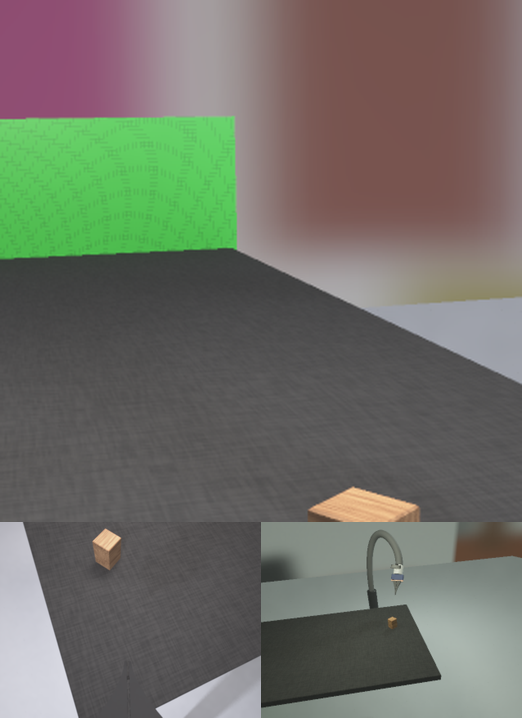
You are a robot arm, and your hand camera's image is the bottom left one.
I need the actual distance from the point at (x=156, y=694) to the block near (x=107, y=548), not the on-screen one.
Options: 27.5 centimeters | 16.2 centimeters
27.5 centimeters
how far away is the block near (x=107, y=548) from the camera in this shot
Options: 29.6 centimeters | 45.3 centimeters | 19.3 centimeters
29.6 centimeters
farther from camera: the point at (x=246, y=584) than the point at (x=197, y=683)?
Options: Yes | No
Yes
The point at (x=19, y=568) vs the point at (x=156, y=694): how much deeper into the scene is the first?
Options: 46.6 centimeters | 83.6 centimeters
83.6 centimeters
